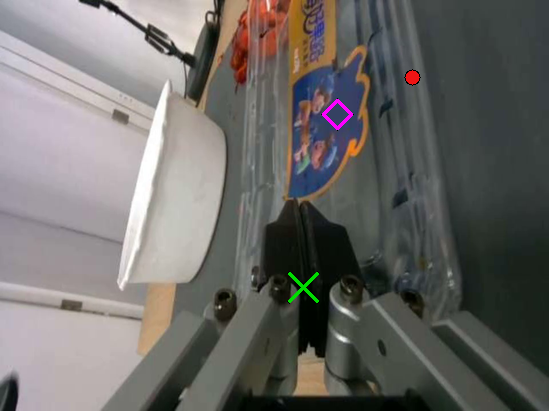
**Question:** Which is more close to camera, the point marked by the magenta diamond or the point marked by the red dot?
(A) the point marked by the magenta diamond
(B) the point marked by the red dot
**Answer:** (B) the point marked by the red dot

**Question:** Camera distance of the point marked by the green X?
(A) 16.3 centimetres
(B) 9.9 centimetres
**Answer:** (B) 9.9 centimetres

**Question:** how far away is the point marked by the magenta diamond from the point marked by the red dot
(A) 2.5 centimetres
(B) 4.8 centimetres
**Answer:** (B) 4.8 centimetres

